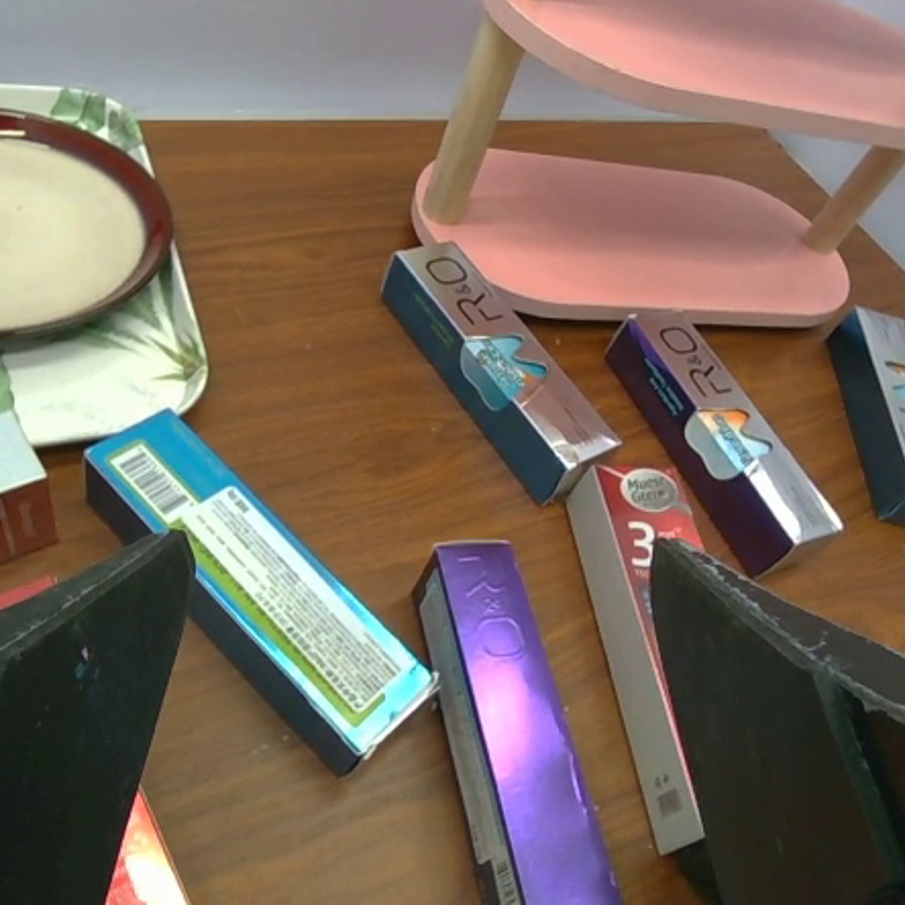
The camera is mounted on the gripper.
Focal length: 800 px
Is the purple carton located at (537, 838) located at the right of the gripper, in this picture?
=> yes
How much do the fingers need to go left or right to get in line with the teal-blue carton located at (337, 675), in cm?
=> left: 4.4 cm
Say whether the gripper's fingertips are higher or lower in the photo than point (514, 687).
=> higher
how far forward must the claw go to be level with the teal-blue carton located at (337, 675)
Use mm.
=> 64 mm
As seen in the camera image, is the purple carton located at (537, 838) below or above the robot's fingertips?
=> below
